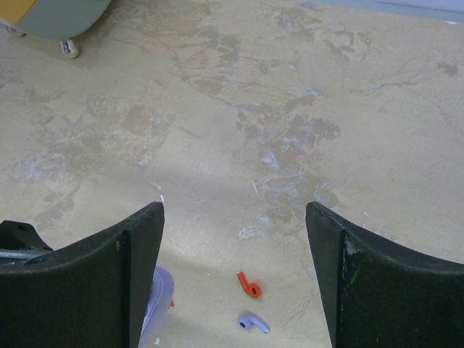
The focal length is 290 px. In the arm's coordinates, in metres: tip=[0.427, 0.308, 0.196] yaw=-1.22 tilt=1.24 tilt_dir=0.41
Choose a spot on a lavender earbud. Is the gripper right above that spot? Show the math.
Lavender earbud: pixel (247, 319)
Spot straight below the gripper: (263, 244)
Error right in the picture ≈ -0.019 m
Error up in the picture ≈ -0.075 m
Picture right, in the arm's axes = (cos(yaw), sin(yaw)) = (cos(-1.22), sin(-1.22)) = (0.344, -0.939)
Picture up, in the arm's axes = (-sin(yaw), cos(yaw)) = (0.939, 0.344)
Move = error right · picture right + error up · picture up = -0.019 · (0.344, -0.939) + (-0.075) · (0.939, 0.344) = (-0.077, -0.008) m
New position = tip + move = (0.427, 0.308) + (-0.077, -0.008) = (0.350, 0.300) m
Distance to move = √((-0.077)² + (-0.008)²) = 0.077 m
Lined up (within 0.02 m)? 0.077 ≥ 0.02, so no
